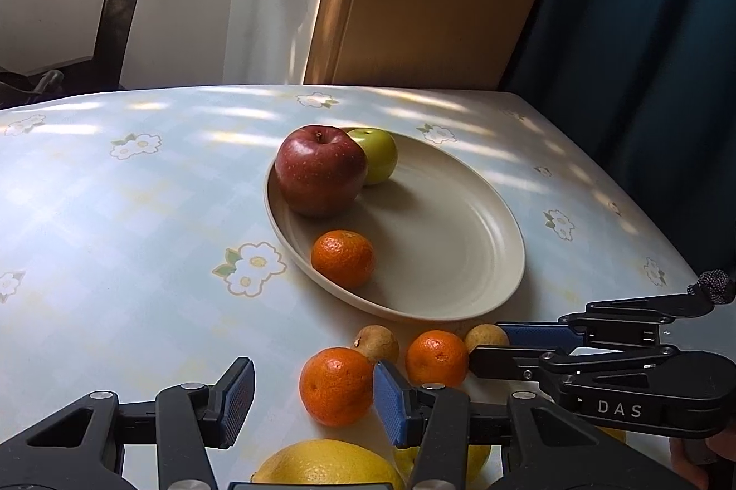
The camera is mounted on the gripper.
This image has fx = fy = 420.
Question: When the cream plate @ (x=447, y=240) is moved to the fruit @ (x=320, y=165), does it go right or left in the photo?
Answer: left

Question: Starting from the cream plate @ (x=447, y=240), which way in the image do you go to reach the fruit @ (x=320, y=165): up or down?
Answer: up

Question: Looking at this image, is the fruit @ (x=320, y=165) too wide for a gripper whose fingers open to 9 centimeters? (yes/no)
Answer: No

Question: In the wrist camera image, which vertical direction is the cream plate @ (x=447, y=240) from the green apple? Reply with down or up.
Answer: down

